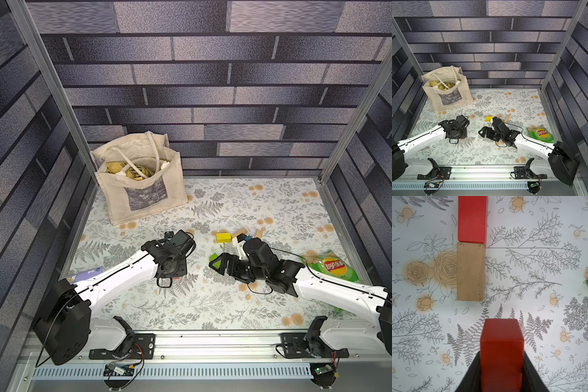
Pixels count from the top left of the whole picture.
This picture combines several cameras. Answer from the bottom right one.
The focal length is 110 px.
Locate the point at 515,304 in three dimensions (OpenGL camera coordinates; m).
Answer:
(0.037, -0.014, -0.157)

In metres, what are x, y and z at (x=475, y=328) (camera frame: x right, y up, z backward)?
(-0.020, -0.048, -0.163)

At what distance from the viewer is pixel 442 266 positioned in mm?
152

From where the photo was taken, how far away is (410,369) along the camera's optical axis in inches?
6.84

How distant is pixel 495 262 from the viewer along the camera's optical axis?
15.0 centimetres

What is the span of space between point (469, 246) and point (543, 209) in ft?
0.364

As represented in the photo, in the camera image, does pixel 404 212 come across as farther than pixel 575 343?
No

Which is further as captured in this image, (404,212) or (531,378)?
(404,212)

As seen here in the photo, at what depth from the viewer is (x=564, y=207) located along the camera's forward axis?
0.138 m

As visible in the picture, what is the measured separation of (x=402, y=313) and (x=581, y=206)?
27.9 centimetres

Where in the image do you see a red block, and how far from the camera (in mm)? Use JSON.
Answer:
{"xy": [501, 337], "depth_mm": 70}

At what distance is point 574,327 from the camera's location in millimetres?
161

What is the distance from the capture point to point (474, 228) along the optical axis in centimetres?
11.8

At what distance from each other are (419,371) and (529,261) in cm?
21.9

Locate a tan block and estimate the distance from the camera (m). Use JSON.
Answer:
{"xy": [470, 271], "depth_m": 0.123}

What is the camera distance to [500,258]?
14.9cm

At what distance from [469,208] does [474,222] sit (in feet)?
0.044

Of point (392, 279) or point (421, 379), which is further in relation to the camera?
point (421, 379)

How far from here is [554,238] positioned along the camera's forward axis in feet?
0.471
